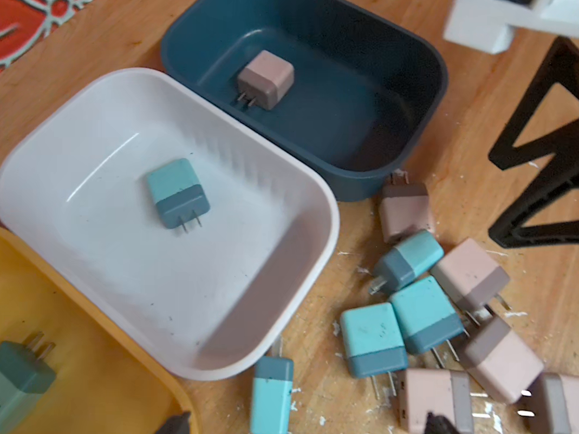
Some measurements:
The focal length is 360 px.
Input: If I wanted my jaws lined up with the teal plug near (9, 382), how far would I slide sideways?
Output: 7.9 in left
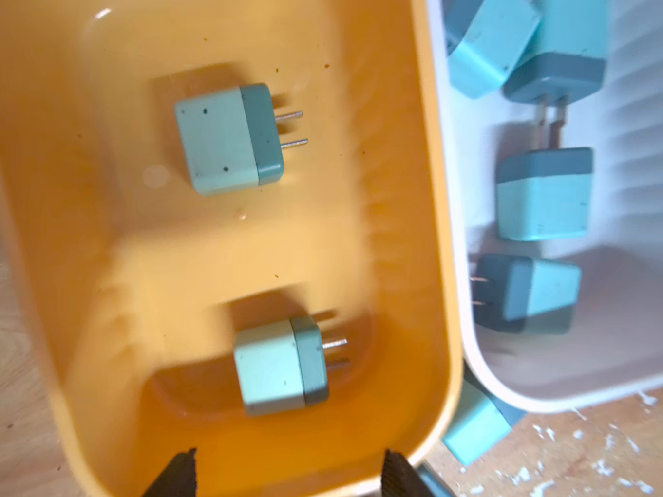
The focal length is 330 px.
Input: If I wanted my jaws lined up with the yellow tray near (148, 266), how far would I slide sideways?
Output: 3.0 in left
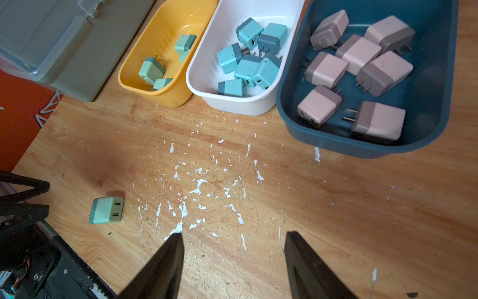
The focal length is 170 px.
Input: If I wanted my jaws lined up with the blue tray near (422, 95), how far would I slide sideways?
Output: 8.4 in right
